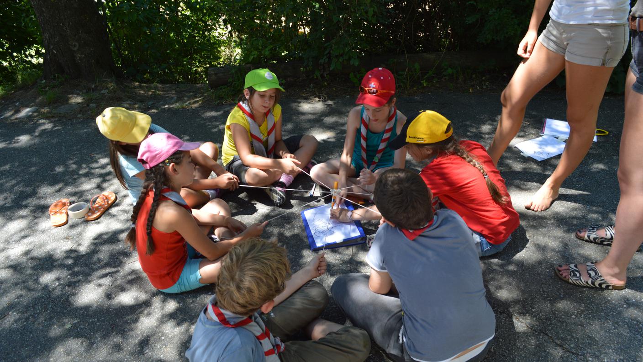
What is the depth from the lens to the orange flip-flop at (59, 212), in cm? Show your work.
Opposite edges: (60, 199), (60, 226)
True size across the line of sight ≈ 23.1 cm
Apparent size = 226 − 199 = 27 px
Focal length ≈ 400 px
Distance from the camera = focal length × true size ÷ apparent size = 400 × 23.1 ÷ 27 = 342.2 cm
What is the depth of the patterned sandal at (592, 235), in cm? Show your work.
Opposite edges: (575, 235), (614, 235)
True size across the line of sight ≈ 26.2 cm
Apparent size = 614 − 575 = 39 px
Distance from the camera = focal length × true size ÷ apparent size = 400 × 26.2 ÷ 39 = 268.7 cm
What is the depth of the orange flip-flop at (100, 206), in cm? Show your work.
Opposite edges: (113, 192), (85, 220)
True size across the line of sight ≈ 33.6 cm
Apparent size = √((113 − 85)² + (220 − 192)²) = 40 px
Distance from the camera = focal length × true size ÷ apparent size = 400 × 33.6 ÷ 40 = 336.0 cm
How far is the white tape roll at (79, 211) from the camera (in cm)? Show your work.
Opposite edges: (67, 210), (89, 210)
True size across the line of sight ≈ 18.3 cm
Apparent size = 89 − 67 = 22 px
Distance from the camera = focal length × true size ÷ apparent size = 400 × 18.3 ÷ 22 = 332.7 cm
